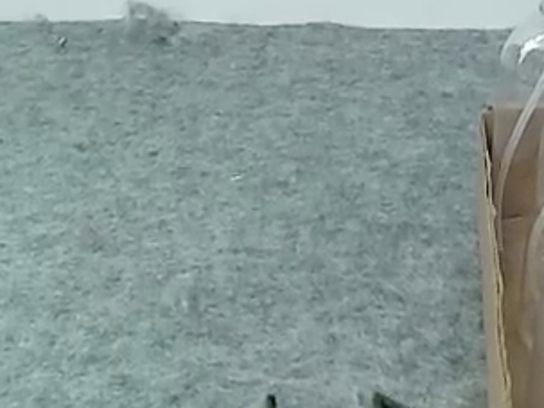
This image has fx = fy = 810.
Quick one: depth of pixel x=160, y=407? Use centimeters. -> 28.1 cm
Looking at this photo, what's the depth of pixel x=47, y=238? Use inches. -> 14.0 in
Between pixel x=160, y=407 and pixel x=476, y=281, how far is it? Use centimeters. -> 12.9 cm
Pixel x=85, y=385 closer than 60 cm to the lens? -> yes
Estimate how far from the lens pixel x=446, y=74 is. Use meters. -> 0.422 m
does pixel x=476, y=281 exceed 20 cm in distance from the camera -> yes
